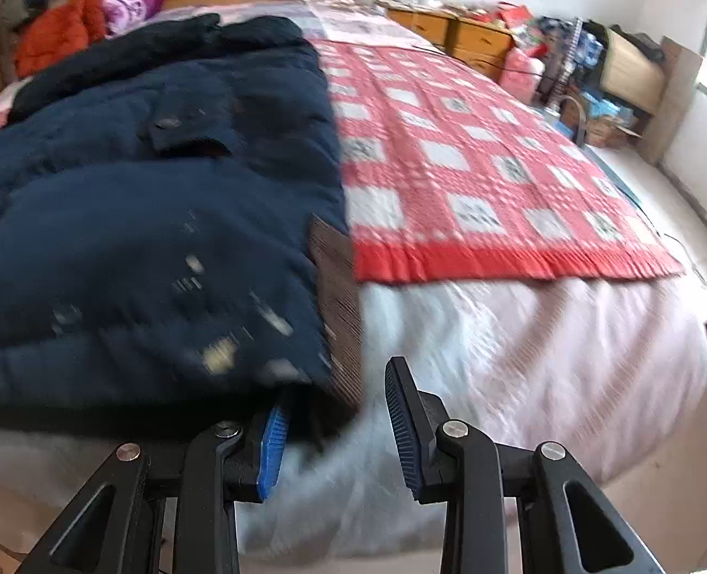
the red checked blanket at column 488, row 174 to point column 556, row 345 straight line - 17.2cm.
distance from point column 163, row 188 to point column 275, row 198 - 6.0cm.
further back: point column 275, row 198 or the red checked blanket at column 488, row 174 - The red checked blanket at column 488, row 174.
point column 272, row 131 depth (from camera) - 20.6cm.
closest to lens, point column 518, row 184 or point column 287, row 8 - Point column 518, row 184.
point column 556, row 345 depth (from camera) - 17.8cm.
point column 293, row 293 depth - 10.9cm.
